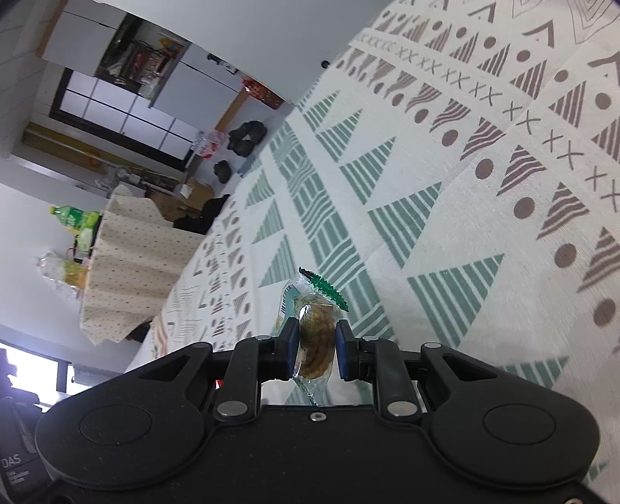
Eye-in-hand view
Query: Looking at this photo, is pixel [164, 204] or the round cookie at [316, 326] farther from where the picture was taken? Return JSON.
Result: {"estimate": "pixel [164, 204]"}
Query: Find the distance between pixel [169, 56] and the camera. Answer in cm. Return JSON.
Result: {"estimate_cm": 192.5}
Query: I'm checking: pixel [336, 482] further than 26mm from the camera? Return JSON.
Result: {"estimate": true}
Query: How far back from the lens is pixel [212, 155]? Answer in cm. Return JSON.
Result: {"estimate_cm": 232.7}
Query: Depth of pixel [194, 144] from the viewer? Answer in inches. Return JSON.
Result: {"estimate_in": 89.7}
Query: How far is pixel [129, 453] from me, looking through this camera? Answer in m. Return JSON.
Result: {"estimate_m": 0.035}
